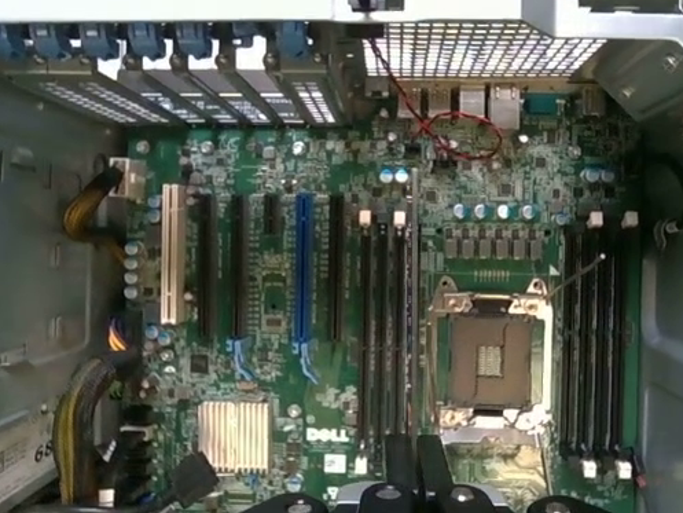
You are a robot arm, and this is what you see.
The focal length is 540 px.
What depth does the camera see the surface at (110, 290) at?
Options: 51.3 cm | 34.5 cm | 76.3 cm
34.5 cm
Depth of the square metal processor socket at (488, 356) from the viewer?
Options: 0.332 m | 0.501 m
0.332 m
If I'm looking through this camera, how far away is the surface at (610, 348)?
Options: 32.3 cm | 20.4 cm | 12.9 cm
32.3 cm
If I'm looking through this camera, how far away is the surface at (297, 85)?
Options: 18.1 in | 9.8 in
9.8 in
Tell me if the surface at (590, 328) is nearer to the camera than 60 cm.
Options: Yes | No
Yes
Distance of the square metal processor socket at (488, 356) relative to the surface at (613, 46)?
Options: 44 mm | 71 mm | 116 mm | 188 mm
188 mm
